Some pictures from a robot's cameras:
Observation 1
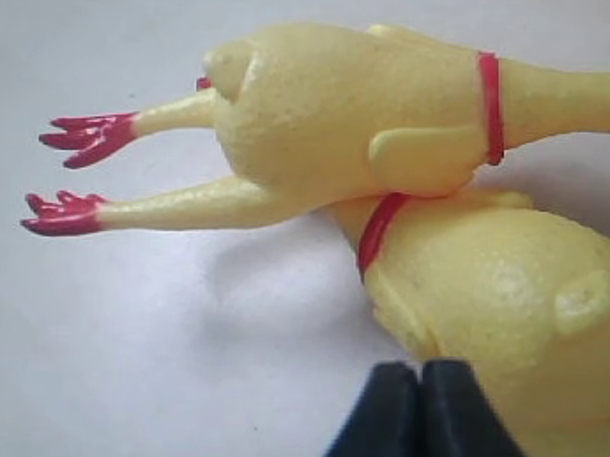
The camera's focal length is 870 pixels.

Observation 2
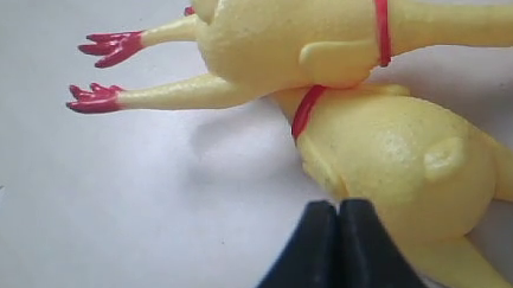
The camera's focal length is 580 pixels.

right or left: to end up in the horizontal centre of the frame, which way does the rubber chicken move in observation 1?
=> left
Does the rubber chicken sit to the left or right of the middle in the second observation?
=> right
